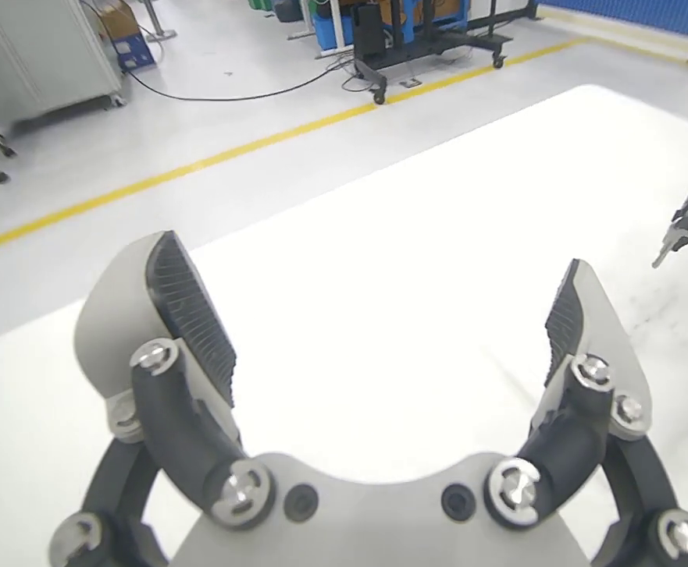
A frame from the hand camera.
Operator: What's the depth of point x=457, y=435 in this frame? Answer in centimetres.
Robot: about 29.0cm
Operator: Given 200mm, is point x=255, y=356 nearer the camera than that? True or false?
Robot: false
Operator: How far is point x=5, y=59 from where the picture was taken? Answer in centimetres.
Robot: about 242.4cm
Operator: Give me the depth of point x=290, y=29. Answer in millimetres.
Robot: about 3773mm
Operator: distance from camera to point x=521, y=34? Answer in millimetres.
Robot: about 2705mm
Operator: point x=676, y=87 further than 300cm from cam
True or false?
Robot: false
